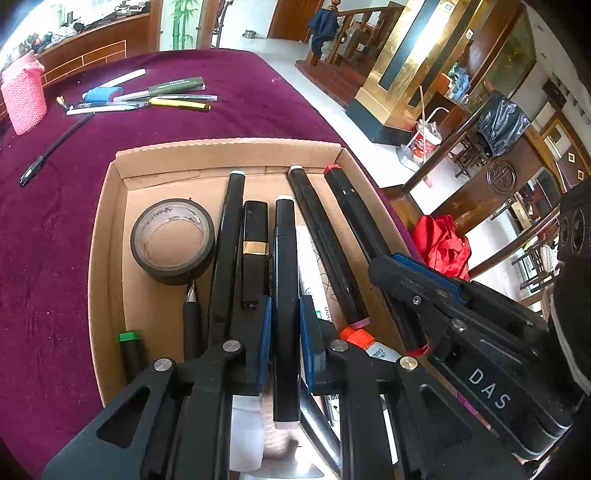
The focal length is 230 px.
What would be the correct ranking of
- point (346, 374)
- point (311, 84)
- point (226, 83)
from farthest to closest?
point (311, 84) → point (226, 83) → point (346, 374)

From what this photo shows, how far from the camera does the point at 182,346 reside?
12.0cm

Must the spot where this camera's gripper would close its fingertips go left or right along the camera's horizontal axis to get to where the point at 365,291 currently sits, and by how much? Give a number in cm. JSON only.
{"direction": "right", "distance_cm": 6.5}

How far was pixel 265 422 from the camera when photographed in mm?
95

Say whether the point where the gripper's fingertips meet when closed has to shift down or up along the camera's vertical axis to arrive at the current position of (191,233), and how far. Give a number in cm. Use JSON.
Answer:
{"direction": "up", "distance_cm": 4.1}

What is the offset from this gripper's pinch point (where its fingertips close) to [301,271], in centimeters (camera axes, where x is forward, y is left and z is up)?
(2.1, -1.2, 1.6)

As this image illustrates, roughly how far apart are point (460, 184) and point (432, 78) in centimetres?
140.1

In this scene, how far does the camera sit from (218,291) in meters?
0.128

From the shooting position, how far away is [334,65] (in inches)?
92.44

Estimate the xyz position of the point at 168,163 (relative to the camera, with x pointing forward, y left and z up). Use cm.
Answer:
(15.4, 9.0, 6.2)

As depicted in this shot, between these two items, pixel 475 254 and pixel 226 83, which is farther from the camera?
pixel 475 254

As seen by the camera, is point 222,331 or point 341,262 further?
point 341,262

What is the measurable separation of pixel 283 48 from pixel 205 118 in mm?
4156

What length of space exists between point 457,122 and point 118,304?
107.51 inches

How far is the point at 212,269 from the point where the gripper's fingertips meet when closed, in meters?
0.052

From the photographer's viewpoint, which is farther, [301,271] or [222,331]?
[301,271]

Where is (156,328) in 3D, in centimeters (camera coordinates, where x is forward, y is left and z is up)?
(12.0, 8.0, -5.4)

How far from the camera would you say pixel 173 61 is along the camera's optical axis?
30.6 centimetres

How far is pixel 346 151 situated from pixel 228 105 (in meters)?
0.171

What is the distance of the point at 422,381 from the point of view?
5.3cm

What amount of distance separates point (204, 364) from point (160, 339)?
7.3 cm

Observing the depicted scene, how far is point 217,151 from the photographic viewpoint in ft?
0.539

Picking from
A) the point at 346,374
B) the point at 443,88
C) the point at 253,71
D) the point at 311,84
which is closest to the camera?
the point at 346,374

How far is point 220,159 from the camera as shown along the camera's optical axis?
0.171 meters

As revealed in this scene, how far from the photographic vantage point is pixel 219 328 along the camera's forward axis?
0.388ft

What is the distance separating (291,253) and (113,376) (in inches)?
5.01

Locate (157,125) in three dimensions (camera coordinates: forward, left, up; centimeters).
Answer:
(21.0, 14.7, 13.7)
